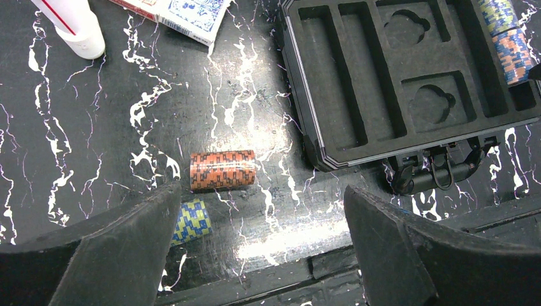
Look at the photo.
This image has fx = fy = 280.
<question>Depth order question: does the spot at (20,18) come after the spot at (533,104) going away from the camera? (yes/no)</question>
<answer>no</answer>
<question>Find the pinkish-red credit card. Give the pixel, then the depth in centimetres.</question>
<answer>pinkish-red credit card not found</answer>
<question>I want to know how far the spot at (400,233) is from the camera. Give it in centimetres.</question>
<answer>around 8.7 cm</answer>
